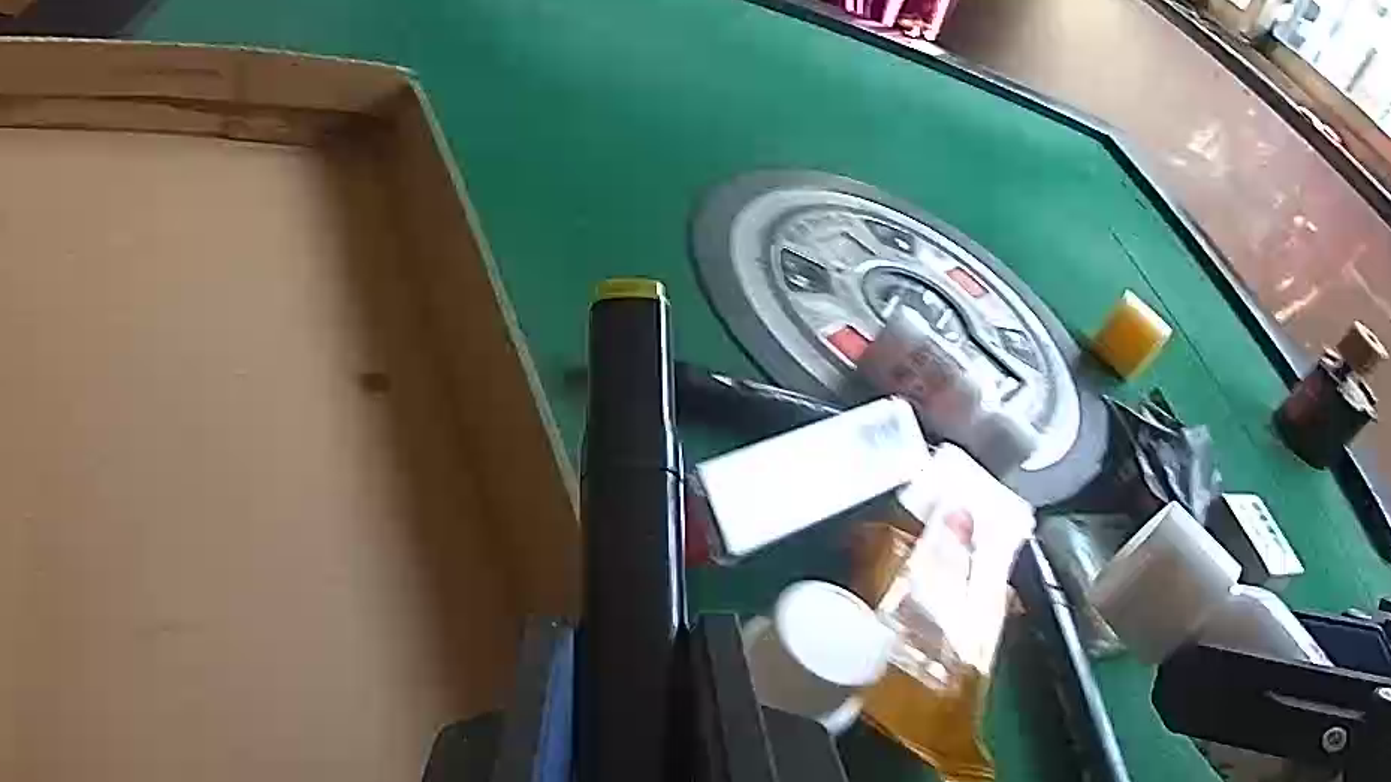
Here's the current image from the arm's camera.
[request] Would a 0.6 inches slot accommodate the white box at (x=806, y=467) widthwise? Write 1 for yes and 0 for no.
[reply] 0
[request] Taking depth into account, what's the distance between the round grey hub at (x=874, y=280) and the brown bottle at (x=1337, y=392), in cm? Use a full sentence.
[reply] The vector from the round grey hub at (x=874, y=280) to the brown bottle at (x=1337, y=392) has a length of 35.4 centimetres.
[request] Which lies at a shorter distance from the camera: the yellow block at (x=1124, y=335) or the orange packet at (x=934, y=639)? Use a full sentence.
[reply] Looking at the yellow block at (x=1124, y=335) and the orange packet at (x=934, y=639), what sits nearer the lens is the orange packet.
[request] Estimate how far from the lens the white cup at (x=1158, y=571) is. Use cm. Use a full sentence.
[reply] In this image, the depth of the white cup at (x=1158, y=571) is roughly 16.2 centimetres.
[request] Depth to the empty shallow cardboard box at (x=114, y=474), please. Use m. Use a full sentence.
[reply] The range from the camera to the empty shallow cardboard box at (x=114, y=474) is 0.215 metres.
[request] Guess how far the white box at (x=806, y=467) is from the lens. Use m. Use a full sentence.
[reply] The camera sees the white box at (x=806, y=467) at a depth of 0.275 metres.
